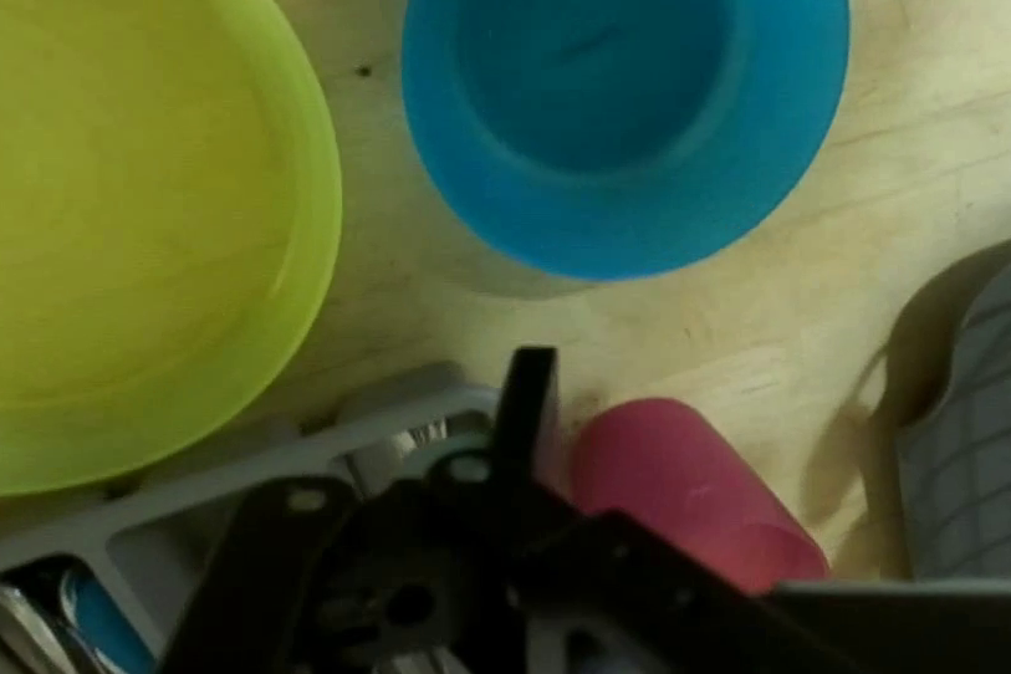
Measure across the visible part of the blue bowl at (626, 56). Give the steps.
True span ≈ 11.8 cm
Edges: (401, 63), (848, 63)
Span in pixels = 848 - 401 = 447 px
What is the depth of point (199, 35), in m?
0.244
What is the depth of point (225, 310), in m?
0.280
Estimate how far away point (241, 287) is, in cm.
27.8
